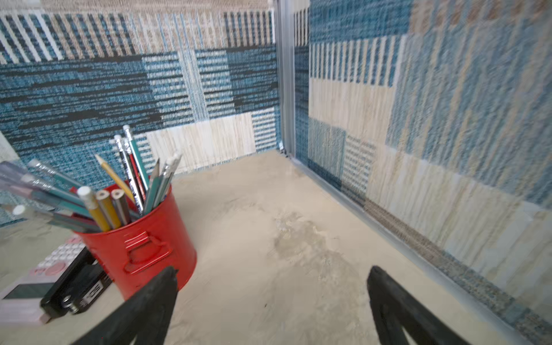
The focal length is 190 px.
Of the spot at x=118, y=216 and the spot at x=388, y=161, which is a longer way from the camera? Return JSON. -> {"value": "spot at x=388, y=161"}
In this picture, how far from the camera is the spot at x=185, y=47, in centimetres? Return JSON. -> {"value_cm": 41.1}
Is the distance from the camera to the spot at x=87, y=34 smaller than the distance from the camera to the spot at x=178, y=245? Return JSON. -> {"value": false}
